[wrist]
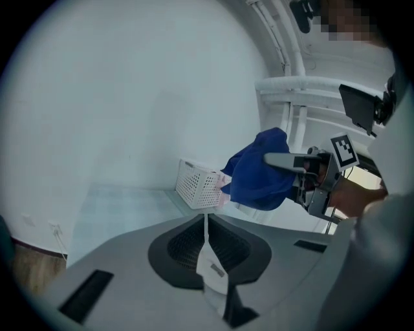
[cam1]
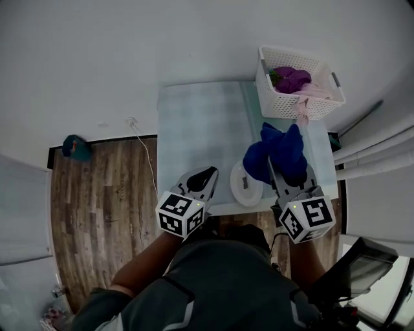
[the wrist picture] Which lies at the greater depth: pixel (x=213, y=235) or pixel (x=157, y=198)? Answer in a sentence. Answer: Pixel (x=157, y=198) is the farther one.
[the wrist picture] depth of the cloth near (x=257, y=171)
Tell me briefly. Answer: Estimated at 16.7 centimeters.
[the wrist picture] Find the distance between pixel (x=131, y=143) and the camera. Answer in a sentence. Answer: The camera is 39.9 centimeters from pixel (x=131, y=143).
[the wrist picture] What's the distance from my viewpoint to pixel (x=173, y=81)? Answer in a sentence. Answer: Pixel (x=173, y=81) sits about 41.7 centimeters away.
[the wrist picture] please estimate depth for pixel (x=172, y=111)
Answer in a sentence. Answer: I'd estimate 47.7 centimeters.
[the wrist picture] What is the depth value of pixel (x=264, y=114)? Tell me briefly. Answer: Depth: 111.9 centimeters.
